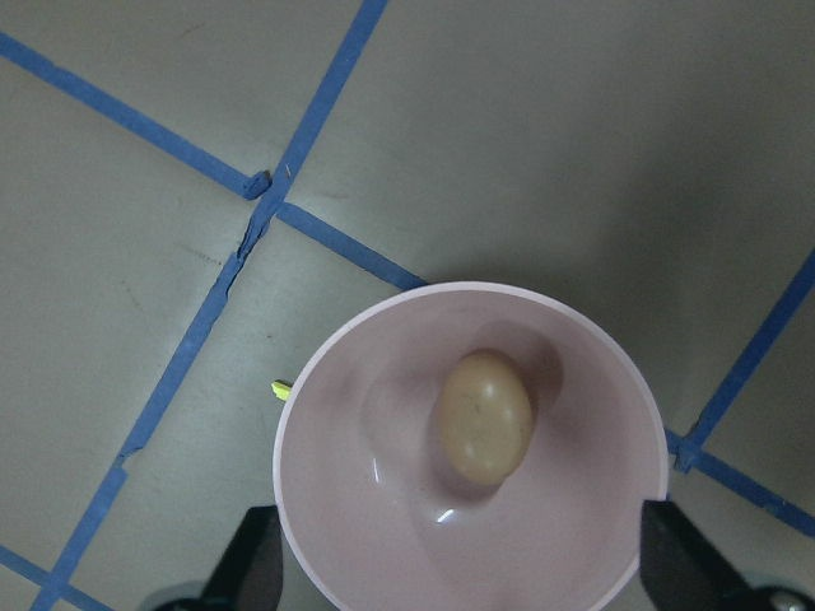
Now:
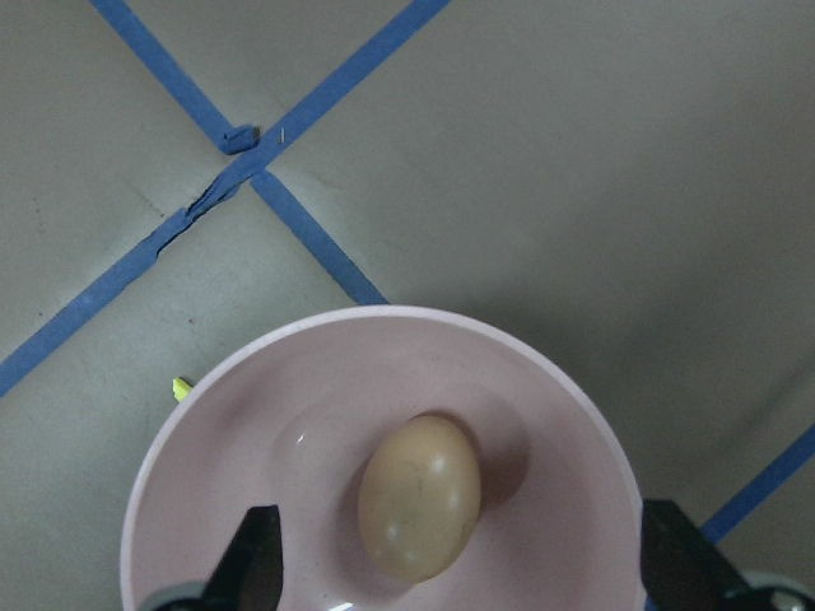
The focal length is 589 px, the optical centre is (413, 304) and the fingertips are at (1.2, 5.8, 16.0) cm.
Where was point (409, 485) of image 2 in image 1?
[470, 412]
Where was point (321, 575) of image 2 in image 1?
[428, 496]
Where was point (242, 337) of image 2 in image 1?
[312, 338]
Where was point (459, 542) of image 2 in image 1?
[522, 442]
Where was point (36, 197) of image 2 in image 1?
[123, 280]
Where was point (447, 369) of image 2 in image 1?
[476, 316]
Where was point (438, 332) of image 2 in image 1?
[461, 294]
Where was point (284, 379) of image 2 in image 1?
[353, 362]
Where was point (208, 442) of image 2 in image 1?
[313, 424]
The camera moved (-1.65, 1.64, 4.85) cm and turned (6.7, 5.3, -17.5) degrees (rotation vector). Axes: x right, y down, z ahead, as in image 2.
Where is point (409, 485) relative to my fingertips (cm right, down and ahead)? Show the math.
Same point in image 1: (470, 412)
Lens distortion: small
With the camera's turn undone = (470, 412) rotated by (-6.7, -5.3, 17.5) degrees = (370, 488)
Disparity in x = 370 - 409 = -39 px
Pixels from centre = 370 - 413 = -43 px
Depth = (focal length * move right - pixels from centre * move ahead) / disparity = (589 * (-1.65) - (-43) * 4.85) / (-39) = (-971.85 - (-208.55)) / (-39) = -763.3 / (-39) = 19.6 cm
Right of the camera = (x - centre x) * depth / focal length = (409 - 413) * 19.6 / 589 = -0.1 cm
Down from the camera = (y - centre y) * depth / focal length = (485 - 304) * 19.6 / 589 = 6.0 cm
Offset = (right, down, depth) - fingertips = (-0.1, 6.0, 19.6) - (1.2, 5.8, 16.0) = (-1.3, 0.2, 3.6) cm
Is that point where the fingertips would close? no
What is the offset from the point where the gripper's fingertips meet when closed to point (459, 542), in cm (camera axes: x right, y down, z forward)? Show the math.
Same point in image 1: (522, 442)
Lens distortion: small
With the camera's turn undone = (522, 442) rotated by (-6.7, -5.3, 17.5) degrees = (412, 534)
Disparity in x = 412 - 459 = -47 px
Pixels from centre = 412 - 413 = -1 px
Depth = (focal length * move right - pixels from centre * move ahead) / disparity = (589 * (-1.65) - (-1) * 4.85) / (-47) = (-971.85 - (-4.85)) / (-47) = -967 / (-47) = 20.6 cm
Right of the camera = (x - centre x) * depth / focal length = (459 - 413) * 20.6 / 589 = 1.6 cm
Down from the camera = (y - centre y) * depth / focal length = (542 - 304) * 20.6 / 589 = 8.3 cm
Offset = (right, down, depth) - fingertips = (1.6, 8.3, 20.6) - (1.2, 5.8, 16.0) = (0.4, 2.5, 4.6) cm
Is that point where the fingertips would close? no
